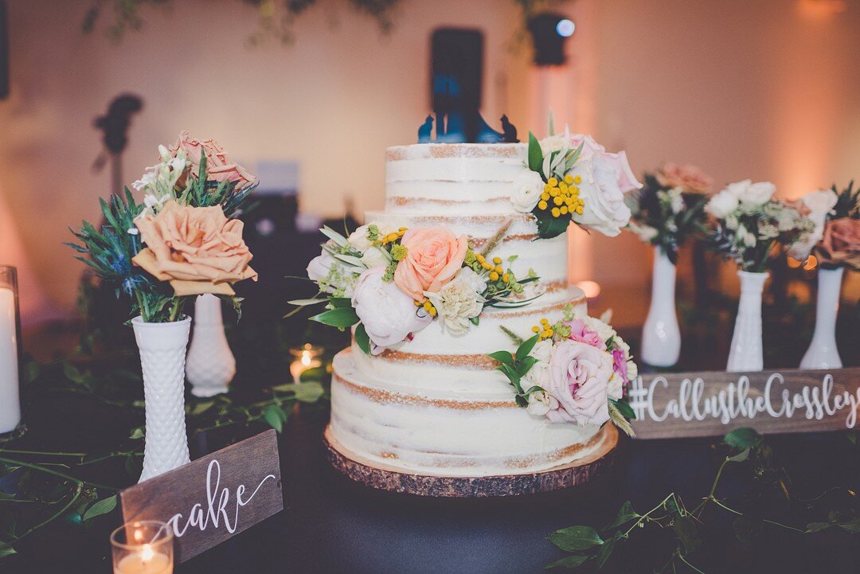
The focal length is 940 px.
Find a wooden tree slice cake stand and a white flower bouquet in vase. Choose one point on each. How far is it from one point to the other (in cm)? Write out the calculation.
Wooden tree slice cake stand: at (474, 485), depth ≈ 96.3 cm
White flower bouquet in vase: at (171, 271), depth ≈ 82.3 cm
Gap in the image plane ≈ 34.8 cm
Depth gap = 96.3 − 82.3 = 14.0 cm
Total distance = √(gap in the image plane² + depth gap²) = √(34.8² + 14.0²) = 37.5 cm
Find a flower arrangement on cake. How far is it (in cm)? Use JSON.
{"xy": [410, 282], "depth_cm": 91.5}
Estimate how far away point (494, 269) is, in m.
0.95
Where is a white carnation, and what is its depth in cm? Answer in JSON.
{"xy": [455, 305], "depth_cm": 92.5}
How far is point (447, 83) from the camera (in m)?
1.07
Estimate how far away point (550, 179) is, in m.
0.99
